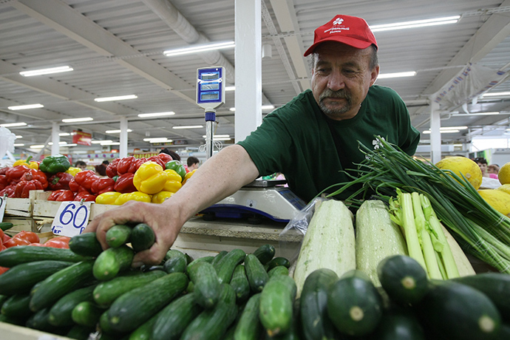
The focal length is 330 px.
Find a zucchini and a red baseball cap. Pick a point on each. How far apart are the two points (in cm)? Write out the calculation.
Zucchini: at (327, 237), depth: about 56.7 cm
Red baseball cap: at (344, 32), depth: about 83.3 cm
Offset across the image: about 46.9 cm
Depth offset = 83.3 - 56.7 = 26.6 cm
Distance = sqrt(offset across the image^2 + depth offset^2) = sqrt(46.9^2 + 26.6^2) = 53.9 cm
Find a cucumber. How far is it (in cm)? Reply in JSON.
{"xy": [145, 301], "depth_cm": 43.3}
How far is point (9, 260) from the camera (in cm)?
50.4
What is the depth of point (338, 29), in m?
0.842
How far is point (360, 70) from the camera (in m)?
0.868
